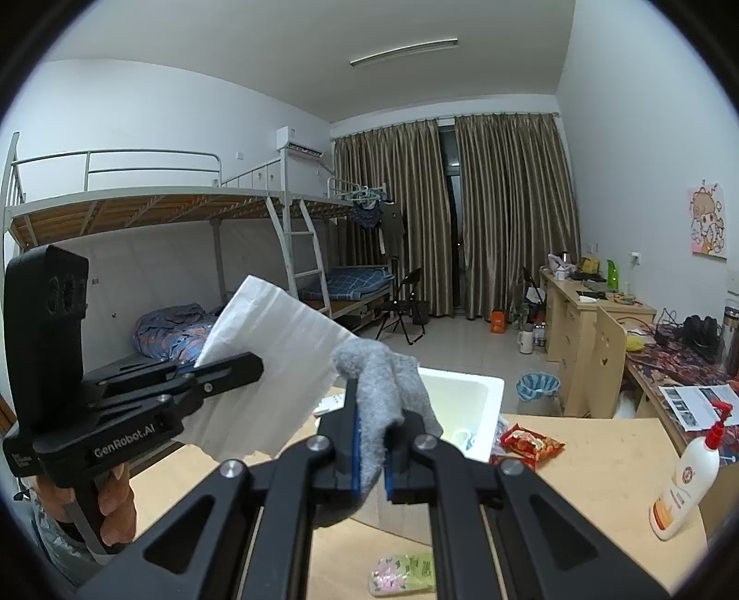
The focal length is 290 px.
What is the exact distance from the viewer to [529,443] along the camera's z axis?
0.362 metres

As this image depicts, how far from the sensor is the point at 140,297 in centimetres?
173.2

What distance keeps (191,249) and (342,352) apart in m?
2.671

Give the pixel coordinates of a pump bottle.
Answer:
(688, 480)

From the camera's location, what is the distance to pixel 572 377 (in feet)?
4.393

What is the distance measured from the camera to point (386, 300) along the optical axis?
3842 millimetres

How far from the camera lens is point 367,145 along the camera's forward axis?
360.5 cm

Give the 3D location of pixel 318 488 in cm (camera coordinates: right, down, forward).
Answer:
(-1.4, 4.7, 6.5)

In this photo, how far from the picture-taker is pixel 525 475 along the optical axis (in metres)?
0.061

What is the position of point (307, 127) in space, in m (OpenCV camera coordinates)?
(-0.890, -2.672, 3.335)

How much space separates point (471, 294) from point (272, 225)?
102.36 inches

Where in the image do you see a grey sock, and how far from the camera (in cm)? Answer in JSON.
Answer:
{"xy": [379, 369], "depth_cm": 9.6}

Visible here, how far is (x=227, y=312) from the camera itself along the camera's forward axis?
0.158 m

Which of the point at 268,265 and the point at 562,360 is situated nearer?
the point at 562,360

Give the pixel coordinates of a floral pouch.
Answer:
[403,574]

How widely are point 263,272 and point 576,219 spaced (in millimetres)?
3763

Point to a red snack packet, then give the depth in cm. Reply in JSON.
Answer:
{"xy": [530, 444], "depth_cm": 35.8}

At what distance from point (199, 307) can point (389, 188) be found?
9.429 ft

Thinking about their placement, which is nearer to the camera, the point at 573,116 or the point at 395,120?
the point at 573,116

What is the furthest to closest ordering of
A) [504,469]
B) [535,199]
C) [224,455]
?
[535,199], [224,455], [504,469]

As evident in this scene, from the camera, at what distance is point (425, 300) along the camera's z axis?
3.835 m
